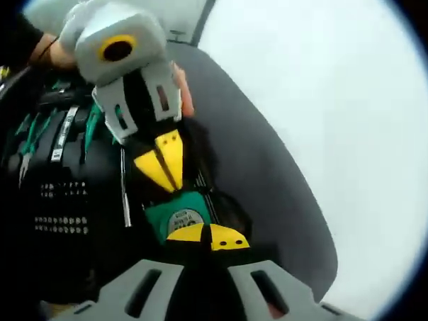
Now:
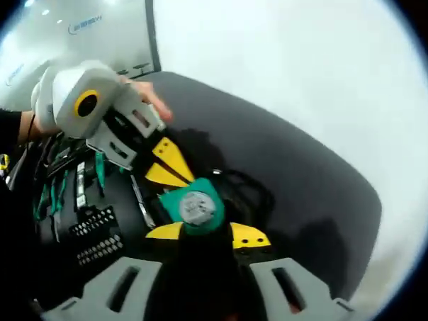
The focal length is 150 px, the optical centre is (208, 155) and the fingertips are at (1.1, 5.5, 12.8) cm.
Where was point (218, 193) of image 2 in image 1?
[210, 215]
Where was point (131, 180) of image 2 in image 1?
[120, 158]
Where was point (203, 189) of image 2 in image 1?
[197, 208]
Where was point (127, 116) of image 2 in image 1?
[150, 88]
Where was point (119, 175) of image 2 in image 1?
[108, 144]
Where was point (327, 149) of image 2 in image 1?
[311, 195]
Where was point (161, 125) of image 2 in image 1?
[179, 116]
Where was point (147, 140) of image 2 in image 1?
[157, 124]
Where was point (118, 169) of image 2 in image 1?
[110, 137]
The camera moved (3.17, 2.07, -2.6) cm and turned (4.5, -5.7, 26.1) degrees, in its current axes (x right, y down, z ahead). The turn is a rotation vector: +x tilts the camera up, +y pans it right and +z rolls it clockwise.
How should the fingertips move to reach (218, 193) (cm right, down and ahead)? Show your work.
In image 1: (210, 215)
Lens distortion: small
Without the rotation = (210, 215) rotated by (-4.5, 5.7, -26.1) degrees = (255, 219)
Parallax in x = 255 - 218 = 37 px
Pixels from centre = 255 - 208 = 47 px
Depth = (focal length * move right - pixels from centre * move ahead) / parallax = (150 * 3.17 - 47 * (-2.6)) / 37 = (475.5 - (-122.2)) / 37 = 597.7 / 37 = 16.2 cm
Right of the camera ≈ 1.2 cm
Down from the camera ≈ 4.3 cm
From the fingertips = (right, down, depth) - fingertips = (1.2, 4.3, 16.2) - (1.1, 5.5, 12.8) = (0.1, -1.2, 3.4) cm
Between the fingers? no
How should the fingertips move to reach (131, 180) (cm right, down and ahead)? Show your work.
In image 1: (120, 158)
Lens distortion: too large to triangulate
Estimated depth ≈ 17.9 cm
Right of the camera ≈ -10.2 cm
Down from the camera ≈ 3.3 cm
From the fingertips = (right, down, depth) - fingertips = (-10.2, 3.3, 17.9) - (1.1, 5.5, 12.8) = (-11.3, -2.2, 5.1) cm
Between the fingers? no
